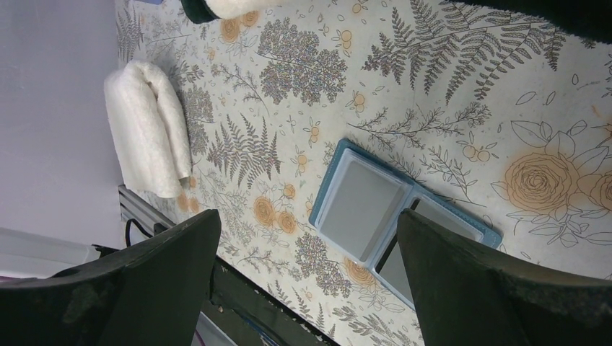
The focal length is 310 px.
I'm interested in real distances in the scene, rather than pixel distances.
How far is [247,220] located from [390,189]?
9.10 inches

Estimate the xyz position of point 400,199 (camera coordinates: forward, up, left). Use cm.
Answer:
(26.4, -1.9, -7.7)

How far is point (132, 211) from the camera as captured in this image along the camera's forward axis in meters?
0.711

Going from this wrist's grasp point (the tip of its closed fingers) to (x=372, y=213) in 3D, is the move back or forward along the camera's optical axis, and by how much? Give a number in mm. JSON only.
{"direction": "forward", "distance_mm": 131}

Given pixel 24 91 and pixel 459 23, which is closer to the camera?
pixel 459 23

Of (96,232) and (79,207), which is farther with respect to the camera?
(96,232)

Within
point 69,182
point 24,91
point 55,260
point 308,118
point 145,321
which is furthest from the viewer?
point 69,182

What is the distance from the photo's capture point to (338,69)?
29.7 cm

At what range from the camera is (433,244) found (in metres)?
0.104

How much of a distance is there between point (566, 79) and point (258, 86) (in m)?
0.289

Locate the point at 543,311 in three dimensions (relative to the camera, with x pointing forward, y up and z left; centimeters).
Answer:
(5.5, -2.4, -4.2)

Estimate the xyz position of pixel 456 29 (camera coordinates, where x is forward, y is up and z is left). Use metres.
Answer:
(0.227, 0.108, -0.108)

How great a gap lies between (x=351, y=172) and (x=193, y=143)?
0.304 m

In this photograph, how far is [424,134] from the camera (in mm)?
254

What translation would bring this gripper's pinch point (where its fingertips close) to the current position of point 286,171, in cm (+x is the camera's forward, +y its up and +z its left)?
(21.5, 2.4, 2.5)

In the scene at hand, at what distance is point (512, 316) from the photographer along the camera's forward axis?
0.209 ft

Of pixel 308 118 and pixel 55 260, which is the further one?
pixel 55 260

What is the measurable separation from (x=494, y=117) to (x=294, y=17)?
0.218 m

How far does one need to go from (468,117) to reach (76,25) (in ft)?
2.325

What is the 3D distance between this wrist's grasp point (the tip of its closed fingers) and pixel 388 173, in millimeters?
138

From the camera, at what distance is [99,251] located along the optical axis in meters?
0.482

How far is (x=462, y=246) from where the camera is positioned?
94 mm

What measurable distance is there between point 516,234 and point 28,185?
0.798 meters

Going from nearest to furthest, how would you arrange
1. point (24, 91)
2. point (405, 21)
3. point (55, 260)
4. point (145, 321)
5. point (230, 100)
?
point (145, 321) < point (405, 21) < point (230, 100) < point (55, 260) < point (24, 91)

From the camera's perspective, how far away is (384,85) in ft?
0.886

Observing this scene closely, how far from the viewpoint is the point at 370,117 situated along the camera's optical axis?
0.283 meters

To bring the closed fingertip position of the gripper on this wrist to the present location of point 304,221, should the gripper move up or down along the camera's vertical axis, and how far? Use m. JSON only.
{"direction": "down", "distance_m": 0.033}
